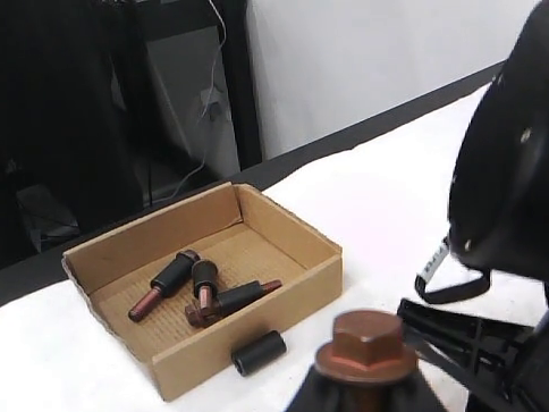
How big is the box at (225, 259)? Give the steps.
Actual size ≈ 16.6 cm
Edge pixels: (110, 332), (295, 216)
Size in pixels = √((295 − 110)² + (332 − 216)²) = 218 px
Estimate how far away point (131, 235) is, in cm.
45.4
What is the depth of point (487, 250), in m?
0.14
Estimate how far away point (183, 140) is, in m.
1.87
